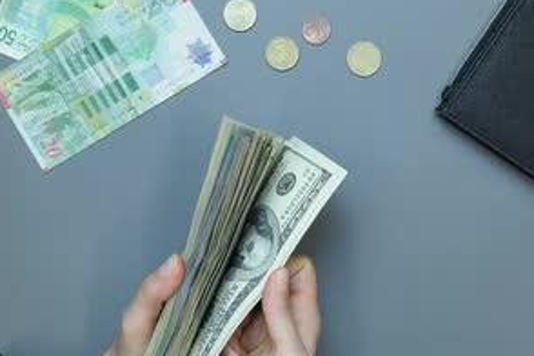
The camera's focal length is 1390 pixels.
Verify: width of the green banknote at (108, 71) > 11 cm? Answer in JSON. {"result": false}
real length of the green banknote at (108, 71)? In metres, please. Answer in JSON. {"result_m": 0.129}
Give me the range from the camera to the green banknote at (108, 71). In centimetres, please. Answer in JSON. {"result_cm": 84.7}
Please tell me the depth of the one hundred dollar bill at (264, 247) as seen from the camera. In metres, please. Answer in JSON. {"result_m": 0.810}
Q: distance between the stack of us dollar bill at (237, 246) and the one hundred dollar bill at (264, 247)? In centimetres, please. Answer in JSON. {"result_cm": 1.7}
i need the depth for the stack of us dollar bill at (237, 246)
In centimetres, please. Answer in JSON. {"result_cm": 81.6}
